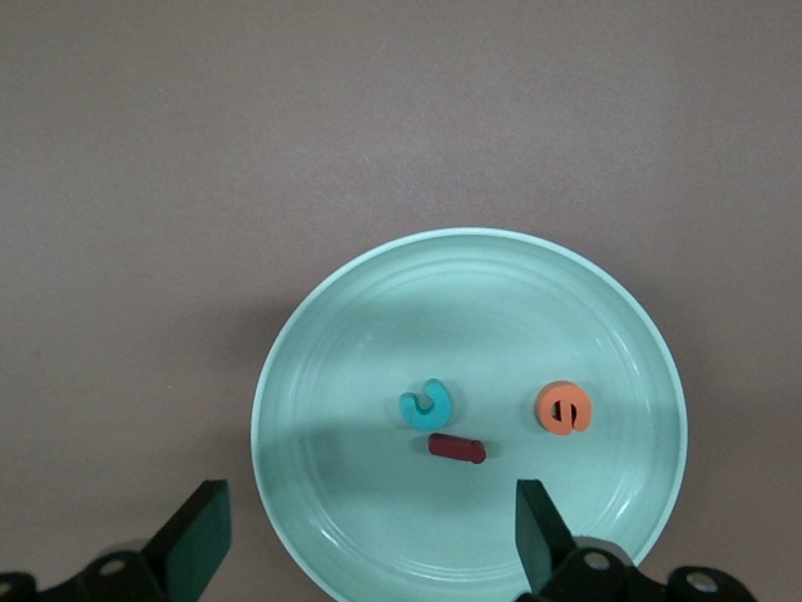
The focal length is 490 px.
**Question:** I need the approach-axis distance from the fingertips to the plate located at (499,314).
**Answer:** 0.075 meters.

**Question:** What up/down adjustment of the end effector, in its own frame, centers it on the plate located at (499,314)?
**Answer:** Up by 0.052 meters.

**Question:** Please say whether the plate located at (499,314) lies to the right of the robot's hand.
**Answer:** Yep.

